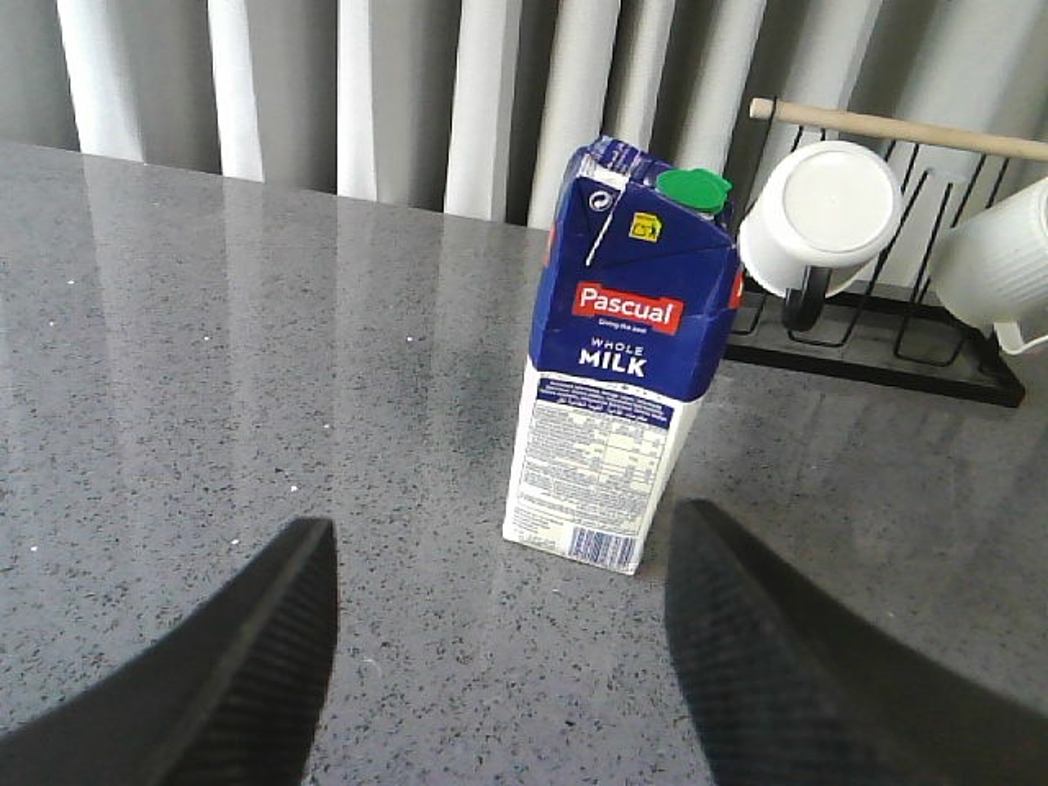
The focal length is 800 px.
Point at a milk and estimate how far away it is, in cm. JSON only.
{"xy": [642, 285], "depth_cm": 34.4}
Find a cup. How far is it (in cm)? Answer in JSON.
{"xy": [827, 212], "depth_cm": 53.0}
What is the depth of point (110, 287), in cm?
59.4
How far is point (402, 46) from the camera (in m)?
0.734
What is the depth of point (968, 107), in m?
0.683
